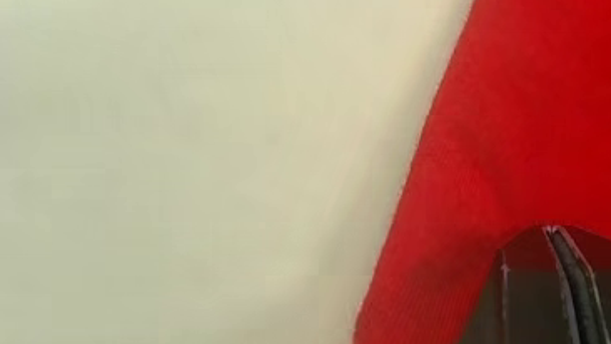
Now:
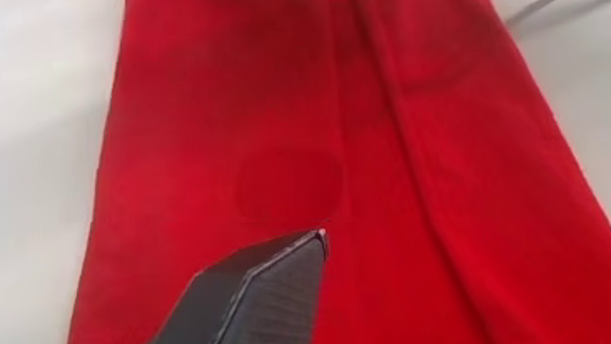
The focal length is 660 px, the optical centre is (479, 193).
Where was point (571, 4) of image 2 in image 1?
out of view
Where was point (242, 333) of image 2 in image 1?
on the gripper
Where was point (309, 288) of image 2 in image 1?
on the gripper
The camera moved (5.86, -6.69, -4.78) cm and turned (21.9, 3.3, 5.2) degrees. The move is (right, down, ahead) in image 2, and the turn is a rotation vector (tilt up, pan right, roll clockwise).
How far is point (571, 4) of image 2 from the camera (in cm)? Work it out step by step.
Match in image 1: out of view, so can't triangulate
Depth ≈ 32.4 cm
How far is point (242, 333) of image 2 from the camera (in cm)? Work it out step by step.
Match in image 1: it moves with the camera, so can't triangulate
Depth ≈ 6.9 cm
